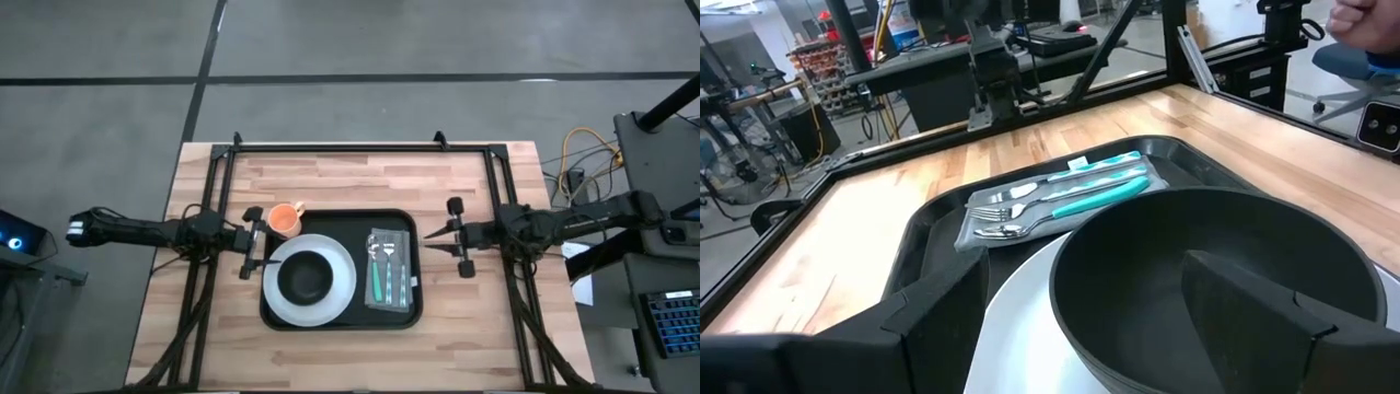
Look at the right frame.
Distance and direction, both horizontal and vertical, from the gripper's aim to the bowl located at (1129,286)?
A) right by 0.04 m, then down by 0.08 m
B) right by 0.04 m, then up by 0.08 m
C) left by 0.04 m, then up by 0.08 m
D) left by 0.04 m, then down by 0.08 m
A
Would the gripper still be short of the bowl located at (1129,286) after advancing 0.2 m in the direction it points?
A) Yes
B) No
B
